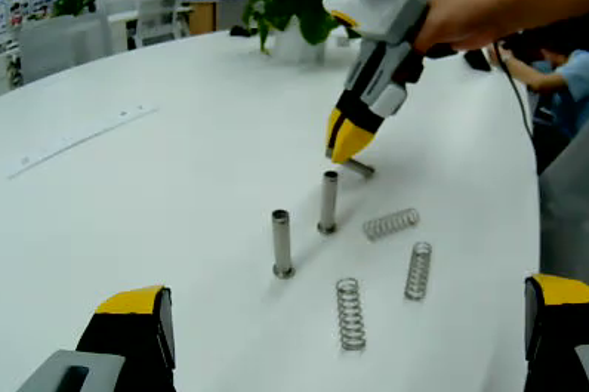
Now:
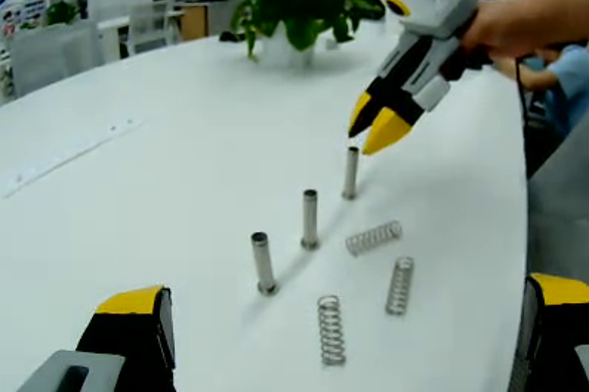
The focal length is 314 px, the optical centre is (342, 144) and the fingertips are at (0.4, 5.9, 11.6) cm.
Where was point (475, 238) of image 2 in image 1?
[489, 228]
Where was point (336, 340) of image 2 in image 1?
[356, 323]
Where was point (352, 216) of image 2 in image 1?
[370, 202]
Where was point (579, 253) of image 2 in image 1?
[583, 253]
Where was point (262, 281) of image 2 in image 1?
[278, 264]
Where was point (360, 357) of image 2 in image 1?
[378, 343]
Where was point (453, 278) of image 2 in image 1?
[469, 266]
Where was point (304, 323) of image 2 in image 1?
[321, 307]
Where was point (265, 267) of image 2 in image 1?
[284, 247]
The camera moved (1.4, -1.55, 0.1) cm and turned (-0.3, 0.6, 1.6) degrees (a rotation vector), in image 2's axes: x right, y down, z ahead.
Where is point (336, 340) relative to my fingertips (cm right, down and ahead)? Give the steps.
Same point in image 1: (356, 323)
Lens distortion: too large to triangulate
Depth ≈ 18.9 cm
Right of the camera ≈ -0.4 cm
Down from the camera ≈ 13.7 cm
From the fingertips = (right, down, depth) − fingertips = (-0.4, 13.7, 18.9) − (0.4, 5.9, 11.6) = (-0.8, 7.8, 7.3) cm
Between the fingers? no
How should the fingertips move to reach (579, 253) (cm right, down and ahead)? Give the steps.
Same point in image 1: (583, 253)
Lens distortion: too large to triangulate
Depth ≈ 23.5 cm
Right of the camera ≈ 23.8 cm
Down from the camera ≈ 11.0 cm
From the fingertips = (right, down, depth) − fingertips = (23.8, 11.0, 23.5) − (0.4, 5.9, 11.6) = (23.4, 5.1, 11.9) cm
Between the fingers? no
